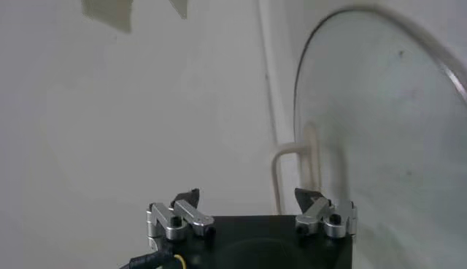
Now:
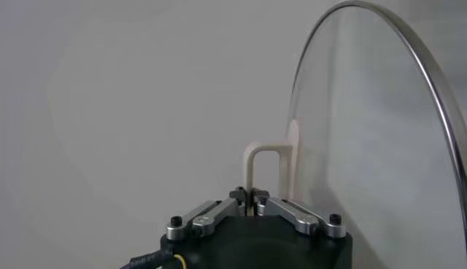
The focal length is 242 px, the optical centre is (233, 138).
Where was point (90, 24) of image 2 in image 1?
[50, 100]
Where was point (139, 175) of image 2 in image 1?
[105, 234]
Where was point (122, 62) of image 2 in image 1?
[81, 130]
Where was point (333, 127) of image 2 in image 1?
[281, 169]
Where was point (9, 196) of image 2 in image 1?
out of view
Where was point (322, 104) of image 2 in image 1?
[269, 148]
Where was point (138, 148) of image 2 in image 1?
[102, 208]
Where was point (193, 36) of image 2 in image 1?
[144, 101]
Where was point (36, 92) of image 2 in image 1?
[0, 166]
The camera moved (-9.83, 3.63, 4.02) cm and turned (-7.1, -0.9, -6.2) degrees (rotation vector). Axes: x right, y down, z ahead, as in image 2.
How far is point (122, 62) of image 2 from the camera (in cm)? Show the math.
Match in image 1: (81, 130)
Lens distortion: small
Corrected for the turn = (81, 130) rotated by (7.1, 0.9, 6.2) degrees = (87, 84)
Parallax in x = 87 - 122 = -35 px
Pixels from centre = 87 - 233 = -146 px
Depth = (focal length * move right - pixels from centre * move ahead) / parallax = (242 * (-9.83) - (-146) * 4.02) / (-35) = (-2378.86 - (-586.92)) / (-35) = -1791.94 / (-35) = 51.2 cm
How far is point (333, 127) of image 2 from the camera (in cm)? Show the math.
Match in image 1: (281, 169)
Lens distortion: small
Corrected for the turn = (281, 169) rotated by (7.1, 0.9, 6.2) degrees = (282, 144)
Parallax in x = 282 - 333 = -51 px
Pixels from centre = 282 - 233 = 49 px
Depth = (focal length * move right - pixels from centre * move ahead) / parallax = (242 * (-9.83) - 49 * 4.02) / (-51) = (-2378.86 - 196.98) / (-51) = -2575.84 / (-51) = 50.5 cm
